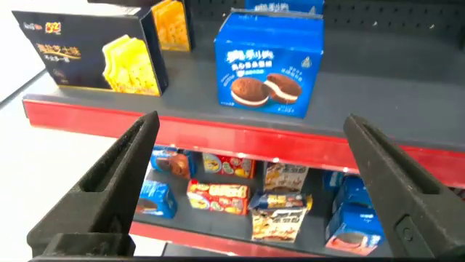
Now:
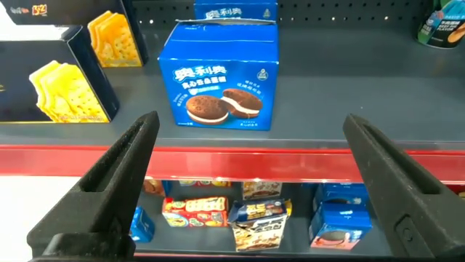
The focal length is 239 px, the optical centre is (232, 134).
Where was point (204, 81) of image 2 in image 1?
[252, 65]
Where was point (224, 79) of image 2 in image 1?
[270, 64]
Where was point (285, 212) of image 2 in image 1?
[305, 206]
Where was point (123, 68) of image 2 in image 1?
[173, 51]
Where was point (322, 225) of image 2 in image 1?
[340, 225]
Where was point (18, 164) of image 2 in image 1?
[80, 123]
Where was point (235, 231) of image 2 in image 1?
[254, 217]
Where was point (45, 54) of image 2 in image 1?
[118, 29]
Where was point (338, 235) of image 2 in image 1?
[355, 238]
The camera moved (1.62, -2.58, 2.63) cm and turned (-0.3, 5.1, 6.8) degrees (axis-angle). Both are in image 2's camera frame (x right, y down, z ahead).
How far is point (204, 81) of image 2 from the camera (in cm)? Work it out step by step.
Match in image 1: (252, 65)
Lens distortion: small
Without the rotation = (252, 65) rotated by (0.3, -5.1, -6.8) degrees = (222, 63)
Shift in x = 222 - 204 = 18 px
Pixels from centre = 222 - 232 = -10 px
Depth = (focal length × move right - pixels from centre × move ahead) / shift = (239 × 1.62 - (-10) × 2.63) / 18 = (387.18 - (-26.3)) / 18 = 413.48 / 18 = 23.0 cm
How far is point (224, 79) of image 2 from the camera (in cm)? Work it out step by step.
Match in image 1: (270, 64)
Lens distortion: small
Without the rotation = (270, 64) rotated by (0.3, -5.1, -6.8) degrees = (240, 61)
Shift in y = 61 - 79 = -18 px
Pixels from centre = 61 - 134 = -73 px
Depth = (focal length × move down - pixels from centre × move ahead) / shift = (239 × (-2.58) - (-73) × 2.63) / (-18) = (-616.62 - (-191.99)) / (-18) = -424.63 / (-18) = 23.6 cm
